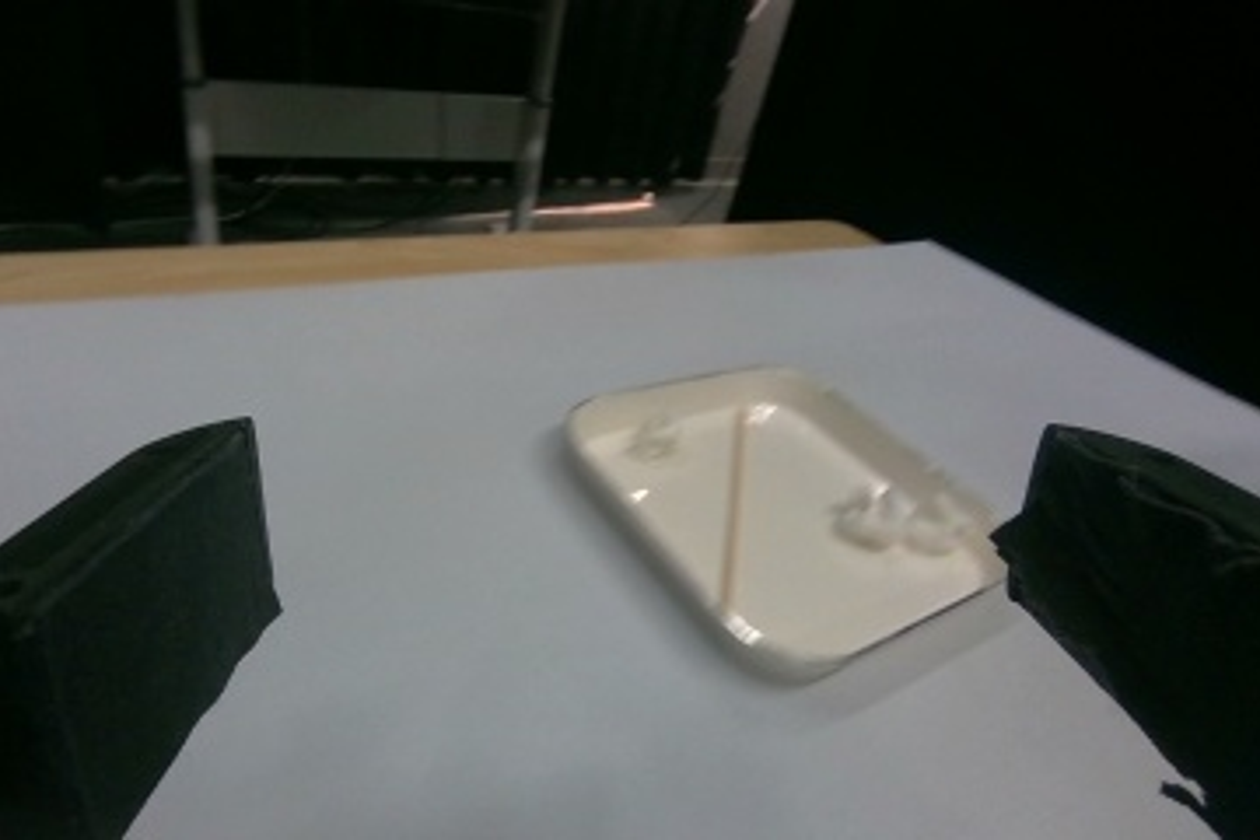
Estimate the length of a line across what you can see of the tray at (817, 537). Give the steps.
Actual span ≈ 14.3 cm
Edges: (696, 378), (896, 631)
Apparent span = √((896 − 696)² + (631 − 378)²) = 323 px
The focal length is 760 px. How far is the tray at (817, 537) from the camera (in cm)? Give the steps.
Distance from the camera = focal length × actual span ÷ apparent span = 760 × 14.3 ÷ 323 = 33.6 cm
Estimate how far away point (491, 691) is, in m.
0.228
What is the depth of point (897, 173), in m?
1.204
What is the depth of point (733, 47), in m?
2.429
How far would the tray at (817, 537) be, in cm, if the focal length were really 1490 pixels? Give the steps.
Distance from the camera = focal length × actual span ÷ apparent span = 1490 × 14.3 ÷ 323 = 66.0 cm
